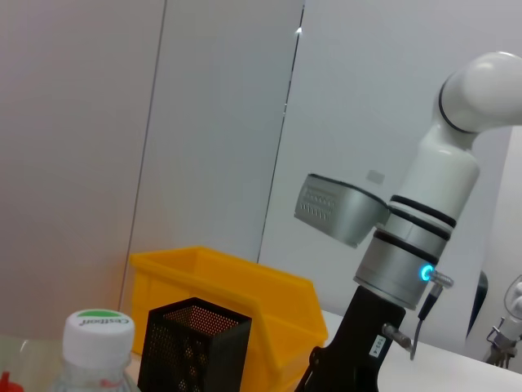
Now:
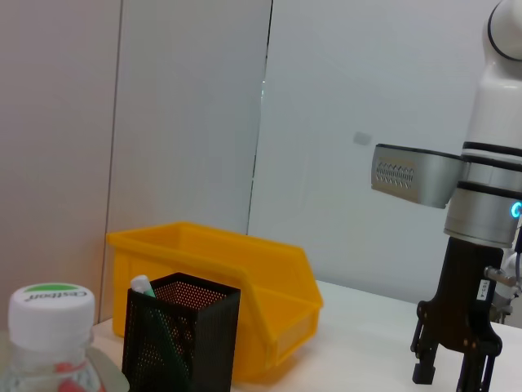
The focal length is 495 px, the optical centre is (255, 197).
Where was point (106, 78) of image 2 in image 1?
[141, 111]
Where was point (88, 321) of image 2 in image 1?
[128, 345]
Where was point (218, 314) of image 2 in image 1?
[230, 341]
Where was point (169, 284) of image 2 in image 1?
[185, 308]
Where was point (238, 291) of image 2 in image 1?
[250, 319]
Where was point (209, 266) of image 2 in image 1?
[223, 293]
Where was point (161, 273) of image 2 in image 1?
[179, 297]
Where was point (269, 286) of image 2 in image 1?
[278, 315]
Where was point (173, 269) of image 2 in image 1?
[190, 294]
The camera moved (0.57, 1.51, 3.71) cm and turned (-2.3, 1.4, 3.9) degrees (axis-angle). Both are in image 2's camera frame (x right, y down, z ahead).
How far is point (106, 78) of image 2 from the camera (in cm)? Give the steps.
In image 1: (141, 111)
Lens distortion: small
Corrected for the turn = (141, 111) rotated by (2.3, -1.4, -3.9) degrees = (121, 98)
Parallax in y = 98 - 78 = 20 px
Pixels from centre = 98 - 197 = -99 px
Depth = (focal length * move down - pixels from centre * move ahead) / parallax = (495 * 1.51 - (-99) * 3.71) / 20 = (747.45 - (-367.29)) / 20 = 1114.74 / 20 = 55.7 cm
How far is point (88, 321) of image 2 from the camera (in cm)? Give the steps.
In image 1: (128, 345)
Lens distortion: small
Corrected for the turn = (128, 345) rotated by (2.3, -1.4, -3.9) degrees = (126, 333)
Parallax in x = 126 - 88 = 38 px
Pixels from centre = 126 - 255 = -129 px
Depth = (focal length * move right - pixels from centre * move ahead) / parallax = (495 * 0.57 - (-129) * 3.71) / 38 = (282.15 - (-478.59)) / 38 = 760.74 / 38 = 20.0 cm
